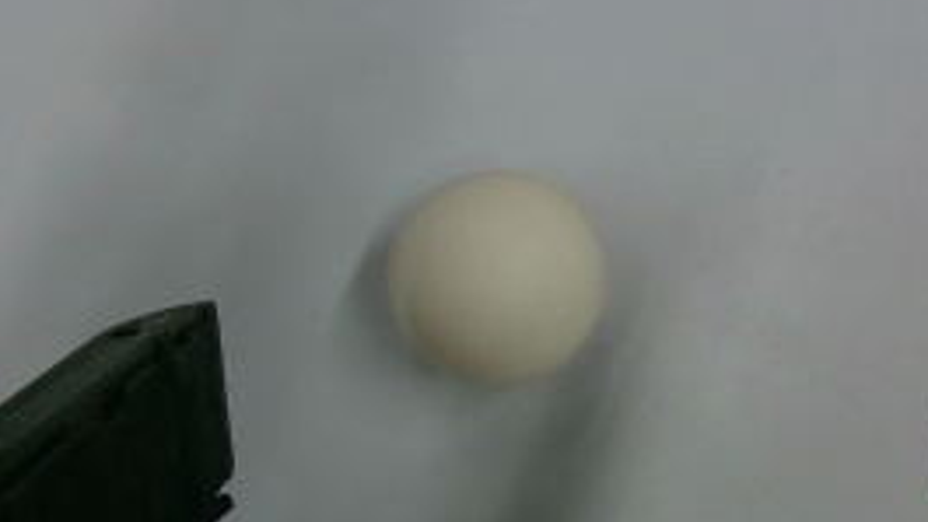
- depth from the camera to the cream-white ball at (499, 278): 12.4 cm
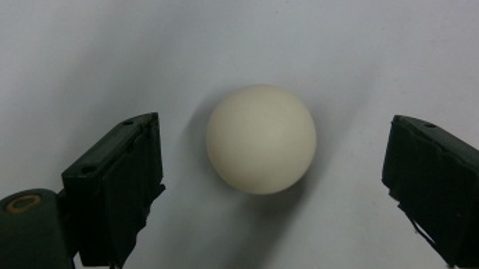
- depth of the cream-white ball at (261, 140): 9.2 cm
